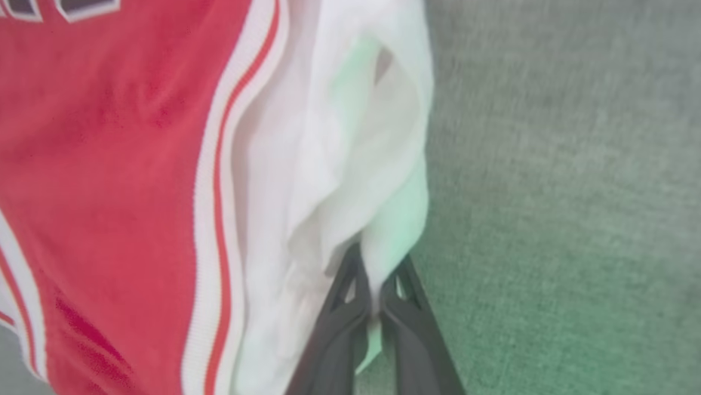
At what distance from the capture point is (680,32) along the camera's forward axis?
0.079m

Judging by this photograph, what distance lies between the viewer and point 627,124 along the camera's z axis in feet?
0.274

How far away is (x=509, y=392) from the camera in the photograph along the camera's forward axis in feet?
0.327

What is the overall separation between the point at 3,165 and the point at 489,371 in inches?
6.78

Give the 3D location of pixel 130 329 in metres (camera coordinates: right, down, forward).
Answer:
(-0.069, 0.042, 0.120)

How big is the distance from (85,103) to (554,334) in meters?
0.153

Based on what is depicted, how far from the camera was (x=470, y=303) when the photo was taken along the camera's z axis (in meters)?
0.098

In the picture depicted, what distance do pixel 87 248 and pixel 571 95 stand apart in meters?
0.149

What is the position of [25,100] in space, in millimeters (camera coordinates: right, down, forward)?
(-110, -33, 126)

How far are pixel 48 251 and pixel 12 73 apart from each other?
6.3 centimetres

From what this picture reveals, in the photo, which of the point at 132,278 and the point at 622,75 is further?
the point at 132,278

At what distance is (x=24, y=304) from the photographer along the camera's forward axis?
0.131 meters

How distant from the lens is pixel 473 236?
9.4 cm

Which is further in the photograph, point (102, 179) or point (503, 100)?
point (102, 179)

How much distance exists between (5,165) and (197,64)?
0.088 m

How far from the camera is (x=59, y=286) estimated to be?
0.127 metres

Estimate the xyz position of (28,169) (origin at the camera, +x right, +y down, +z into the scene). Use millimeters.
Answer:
(-110, -10, 128)

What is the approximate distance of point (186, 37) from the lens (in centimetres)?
10.3

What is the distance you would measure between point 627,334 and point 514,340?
0.089 ft

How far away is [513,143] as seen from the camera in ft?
0.294

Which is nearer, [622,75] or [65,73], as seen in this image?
[622,75]
